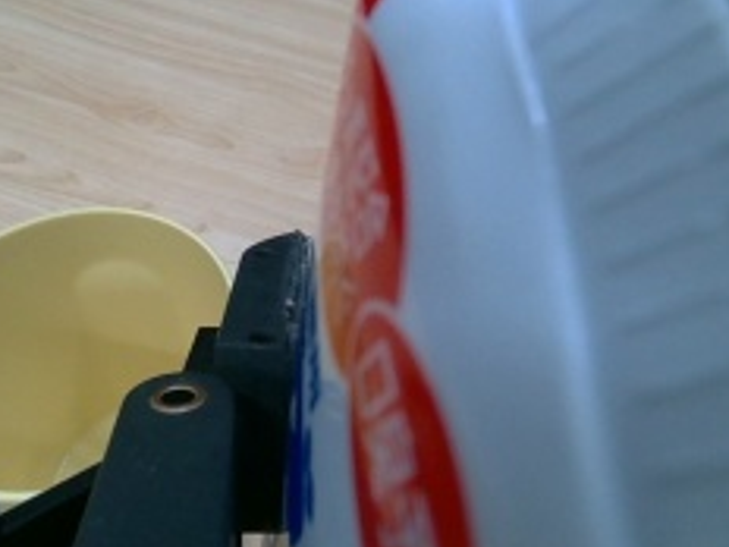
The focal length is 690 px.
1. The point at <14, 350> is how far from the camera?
200 millimeters
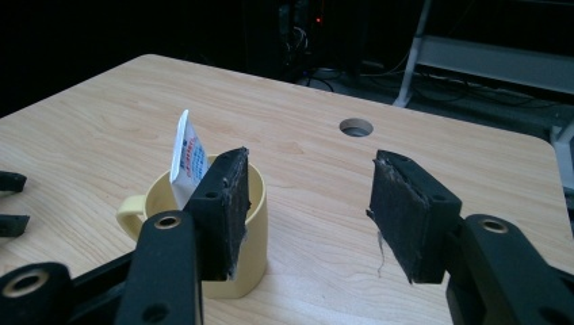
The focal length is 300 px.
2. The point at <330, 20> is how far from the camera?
1766 millimeters
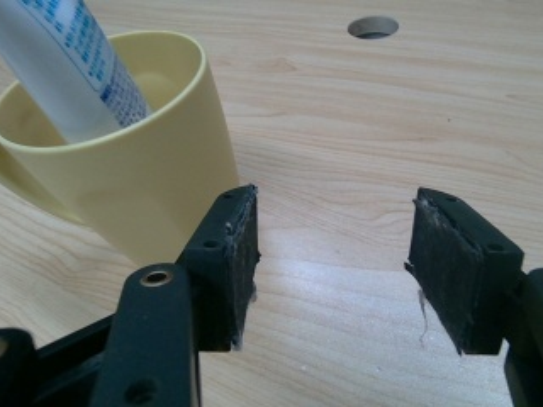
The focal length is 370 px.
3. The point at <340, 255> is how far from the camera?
197 millimeters
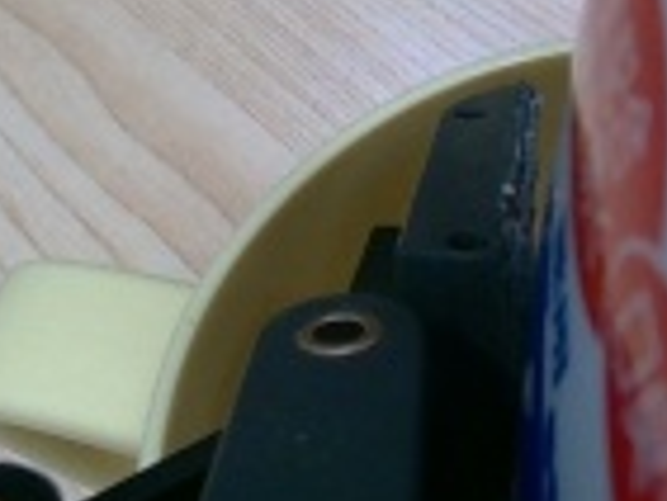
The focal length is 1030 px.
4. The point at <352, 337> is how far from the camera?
85 millimeters
